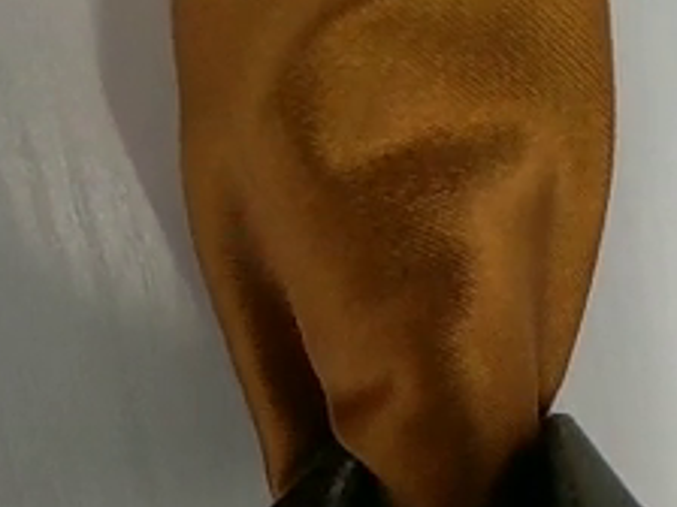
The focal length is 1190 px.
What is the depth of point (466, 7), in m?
0.13
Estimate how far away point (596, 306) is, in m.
0.17
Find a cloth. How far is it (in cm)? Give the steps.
Position in the image: (391, 7)
Endpoints: (208, 280), (592, 273)
Span in the image = sqrt((592 - 208)**2 + (280 - 273)**2) = 384 px
Actual span ~ 4.4 cm
Depth = focal length * actual span / span in the image = 1190 * 4.4 / 384 = 13.6 cm
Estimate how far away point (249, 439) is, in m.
0.14
